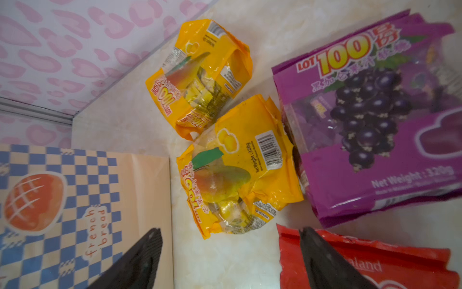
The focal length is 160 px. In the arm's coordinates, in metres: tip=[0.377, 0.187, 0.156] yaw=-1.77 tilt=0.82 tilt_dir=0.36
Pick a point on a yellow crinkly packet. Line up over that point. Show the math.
Yellow crinkly packet: pixel (237, 170)
Where the gripper would land: (274, 208)
Gap right in the image ~ -0.033 m
Gap up in the image ~ 0.041 m
Image right, in the arm's axes = (cos(yaw), sin(yaw)) = (cos(-1.77), sin(-1.77)) = (-0.198, -0.980)
Image up, in the arm's axes = (-sin(yaw), cos(yaw)) = (0.980, -0.198)
Move = gap right * image right + gap up * image up = -0.033 * (-0.198, -0.980) + 0.041 * (0.980, -0.198) = (0.047, 0.024) m
Target = tip + move = (0.377, 0.187) + (0.047, 0.024) = (0.424, 0.211) m
Distance to move = sqrt(0.047**2 + 0.024**2) = 0.053 m
Lined up already (within 0.02 m)? 0.053 >= 0.02, so no
